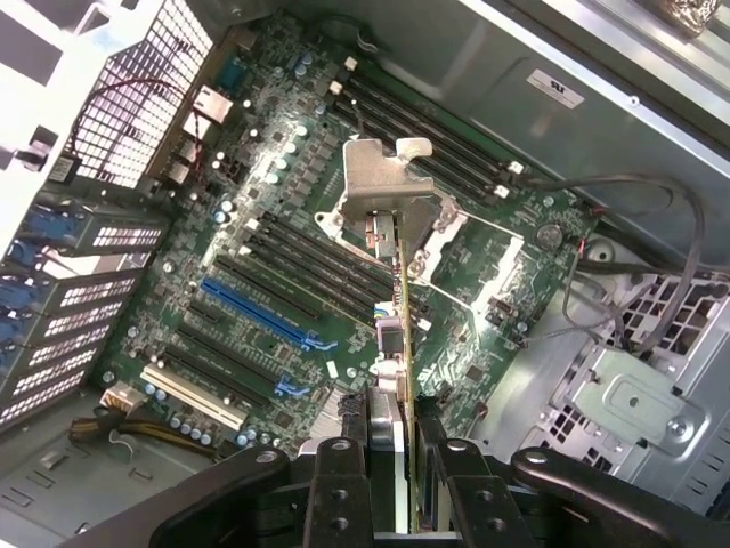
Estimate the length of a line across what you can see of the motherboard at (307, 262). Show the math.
Physical size ≈ 29.1 cm
Edge pixels: (175, 190), (504, 370)
Apparent size = √((504 − 175)² + (370 − 190)²) = 375 px
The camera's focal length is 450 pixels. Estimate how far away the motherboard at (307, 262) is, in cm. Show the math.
Distance from the camera = focal length × physical size ÷ apparent size = 450 × 29.1 ÷ 375 = 34.9 cm
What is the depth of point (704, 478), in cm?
29.3
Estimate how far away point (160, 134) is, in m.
0.296
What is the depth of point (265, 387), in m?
0.354
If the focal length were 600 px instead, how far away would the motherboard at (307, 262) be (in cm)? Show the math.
Distance from the camera = focal length × physical size ÷ apparent size = 600 × 29.1 ÷ 375 = 46.6 cm
